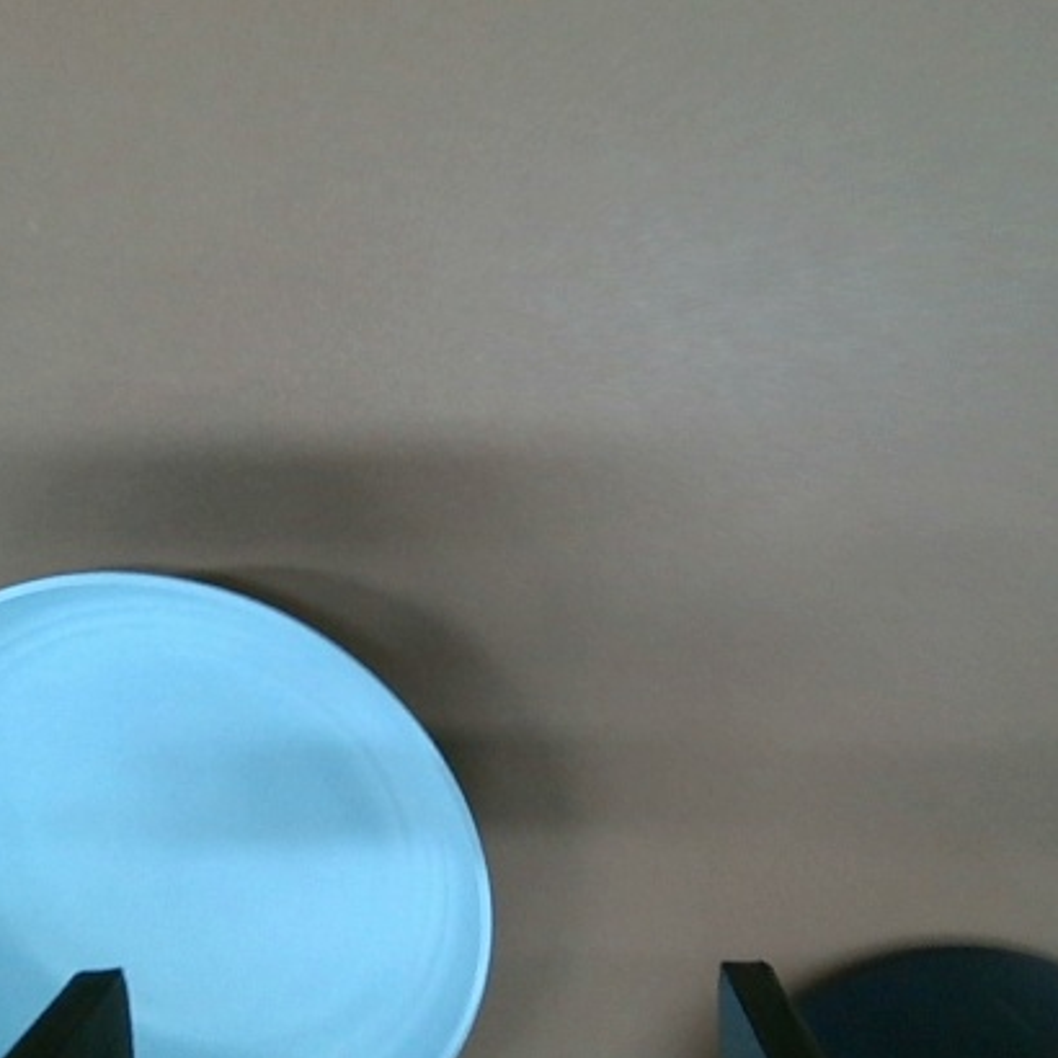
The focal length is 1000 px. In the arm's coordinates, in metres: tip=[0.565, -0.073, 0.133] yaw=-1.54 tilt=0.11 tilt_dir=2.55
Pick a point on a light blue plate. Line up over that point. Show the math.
Light blue plate: at (153, 876)
Going straight down, the gripper lands at: (480, 724)
Offset right in the picture ~ -0.104 m
Offset up in the picture ~ -0.049 m
Picture right, in the arm's axes = (cos(yaw), sin(yaw)) = (cos(-1.54), sin(-1.54)) = (0.031, -1.000)
Picture up, in the arm's axes = (-sin(yaw), cos(yaw)) = (1.000, 0.031)
Move = offset right * picture right + offset up * picture up = -0.104 * (0.031, -1.000) + (-0.049) * (1.000, 0.031) = (-0.052, 0.102) m
New position = tip + move = (0.565, -0.073) + (-0.052, 0.102) = (0.513, 0.029) m
Distance to move = sqrt((-0.052)**2 + 0.102**2) = 0.114 m
Lined up to begin with (within 0.02 m)? 0.114 >= 0.02, so no
